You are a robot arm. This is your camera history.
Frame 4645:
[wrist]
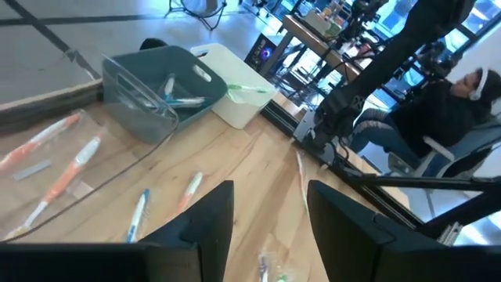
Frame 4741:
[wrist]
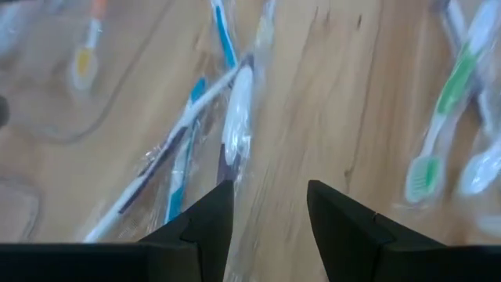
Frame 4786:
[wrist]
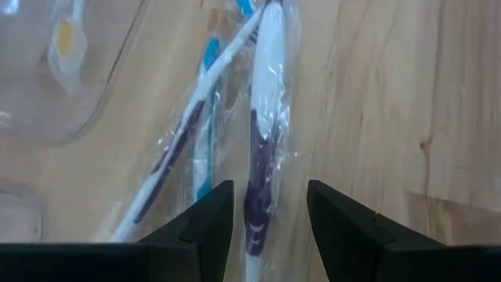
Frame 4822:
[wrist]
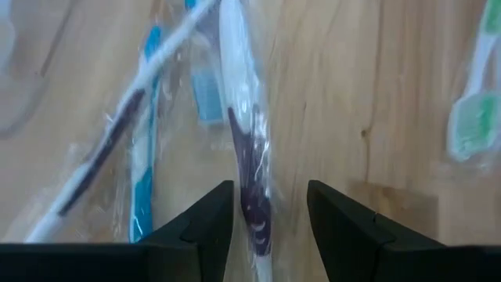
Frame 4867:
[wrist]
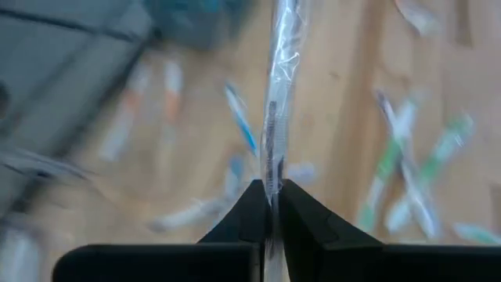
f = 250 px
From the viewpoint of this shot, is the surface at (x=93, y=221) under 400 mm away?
yes
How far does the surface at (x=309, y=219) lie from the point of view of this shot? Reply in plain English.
In this image, the depth of the surface at (x=309, y=219) is roughly 70 mm.
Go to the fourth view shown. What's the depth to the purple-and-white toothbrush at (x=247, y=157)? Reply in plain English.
The purple-and-white toothbrush at (x=247, y=157) is at a depth of 117 mm.
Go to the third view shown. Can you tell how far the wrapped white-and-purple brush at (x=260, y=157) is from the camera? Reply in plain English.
The picture puts the wrapped white-and-purple brush at (x=260, y=157) at a depth of 120 mm.
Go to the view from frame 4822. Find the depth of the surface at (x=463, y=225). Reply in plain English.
The distance from the camera to the surface at (x=463, y=225) is 109 mm.
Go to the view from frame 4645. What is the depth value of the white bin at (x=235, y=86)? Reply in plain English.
The picture puts the white bin at (x=235, y=86) at a depth of 603 mm.
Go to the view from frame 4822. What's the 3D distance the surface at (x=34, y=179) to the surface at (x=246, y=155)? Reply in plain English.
The real-world distance between the surface at (x=34, y=179) and the surface at (x=246, y=155) is approximately 105 mm.
